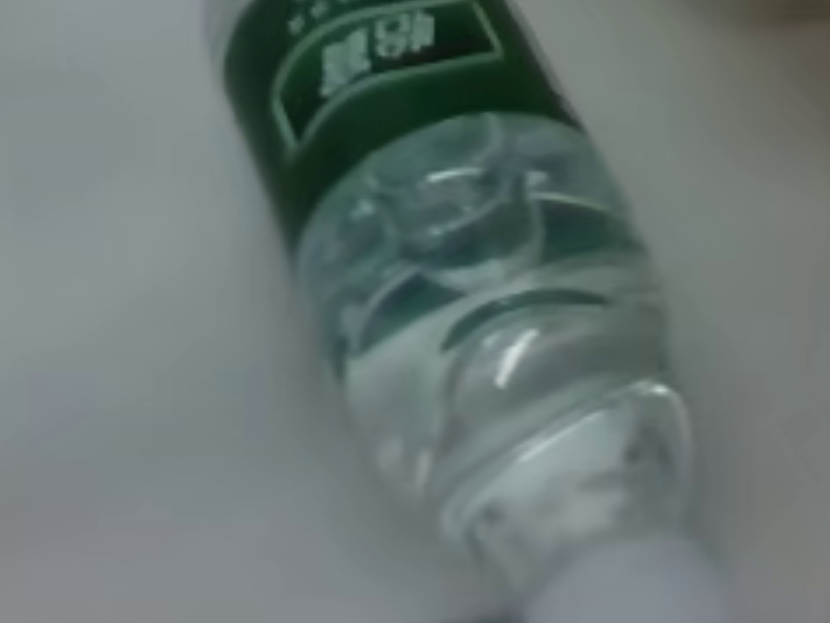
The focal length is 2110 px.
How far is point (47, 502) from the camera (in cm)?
39.7
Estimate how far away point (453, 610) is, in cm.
36.6
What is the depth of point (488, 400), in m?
0.334
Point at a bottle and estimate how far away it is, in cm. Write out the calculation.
Pixel: (464, 250)
Edge pixels: (335, 379), (635, 234)
Apparent size = sqrt((635 - 335)^2 + (379 - 234)^2) = 333 px
Actual size: about 5.5 cm
Depth = focal length * actual size / apparent size = 2110 * 5.5 / 333 = 34.8 cm
